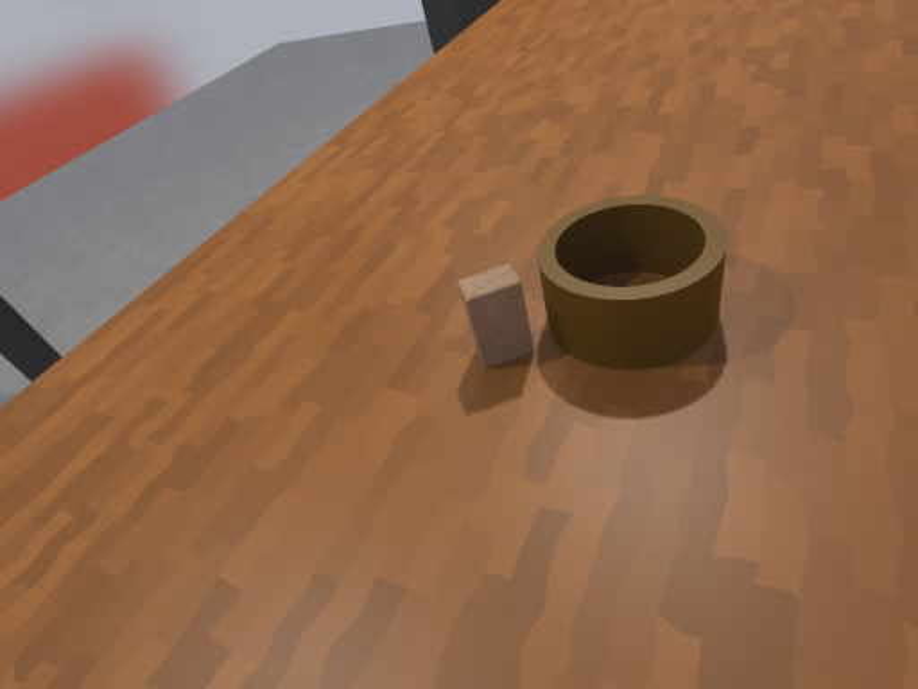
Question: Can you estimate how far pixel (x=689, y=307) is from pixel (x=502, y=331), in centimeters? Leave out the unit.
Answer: 9.4

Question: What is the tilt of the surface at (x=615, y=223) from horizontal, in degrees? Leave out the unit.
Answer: 90

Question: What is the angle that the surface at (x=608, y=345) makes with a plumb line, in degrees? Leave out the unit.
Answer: 0

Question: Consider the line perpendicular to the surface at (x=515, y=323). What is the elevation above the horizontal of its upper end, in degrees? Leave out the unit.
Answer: 0

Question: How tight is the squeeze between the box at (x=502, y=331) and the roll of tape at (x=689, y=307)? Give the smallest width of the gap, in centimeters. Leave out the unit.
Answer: 1.4

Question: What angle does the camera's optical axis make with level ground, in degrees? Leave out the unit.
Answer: 41

